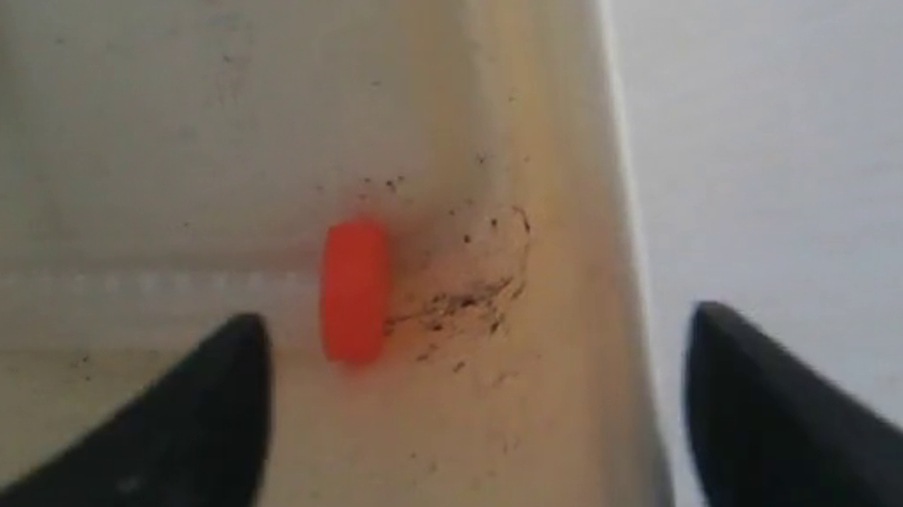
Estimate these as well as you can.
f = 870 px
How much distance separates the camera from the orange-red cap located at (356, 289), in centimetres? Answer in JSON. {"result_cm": 22.2}
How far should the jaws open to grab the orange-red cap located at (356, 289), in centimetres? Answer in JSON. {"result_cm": 1.8}
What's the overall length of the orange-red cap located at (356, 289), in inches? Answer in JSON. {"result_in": 1.5}
